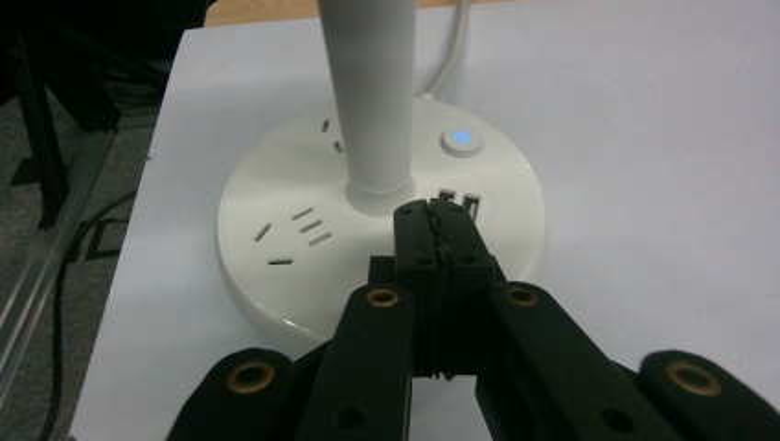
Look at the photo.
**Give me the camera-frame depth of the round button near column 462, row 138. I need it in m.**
0.156 metres

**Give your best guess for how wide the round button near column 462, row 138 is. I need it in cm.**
1.6 centimetres

